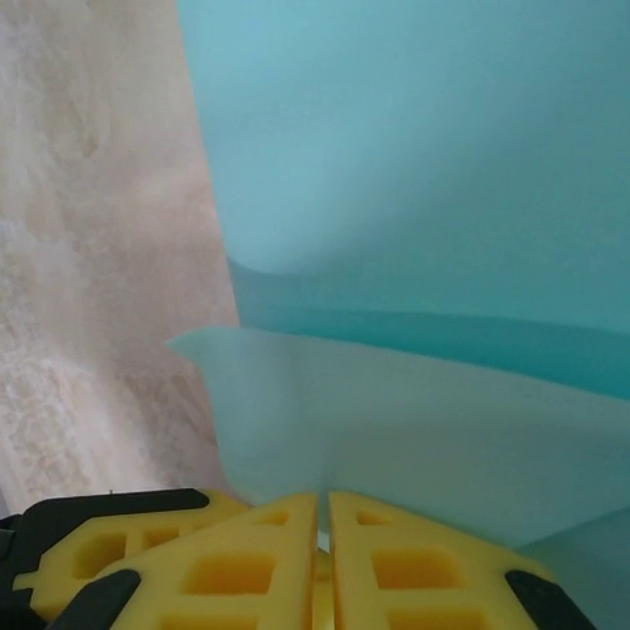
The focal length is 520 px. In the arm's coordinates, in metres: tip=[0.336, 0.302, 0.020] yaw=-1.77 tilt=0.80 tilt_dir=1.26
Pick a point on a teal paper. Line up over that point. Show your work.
Teal paper: pixel (486, 183)
Where the gripper would land: (363, 488)
Gap right in the picture ~ 0.020 m
Gap up in the picture ~ 0.060 m
Picture right, in the arm's axes = (cos(yaw), sin(yaw)) = (cos(-1.77), sin(-1.77)) = (-0.198, -0.980)
Picture up, in the arm's axes = (-sin(yaw), cos(yaw)) = (0.980, -0.198)
Move = gap right * picture right + gap up * picture up = 0.020 * (-0.198, -0.980) + 0.060 * (0.980, -0.198) = (0.055, -0.031) m
New position = tip + move = (0.336, 0.302) + (0.055, -0.031) = (0.391, 0.271) m
Distance to move = sqrt(0.055**2 + (-0.031)**2) = 0.063 m
Lined up before moving (within 0.02 m)? 0.063 >= 0.02, so no
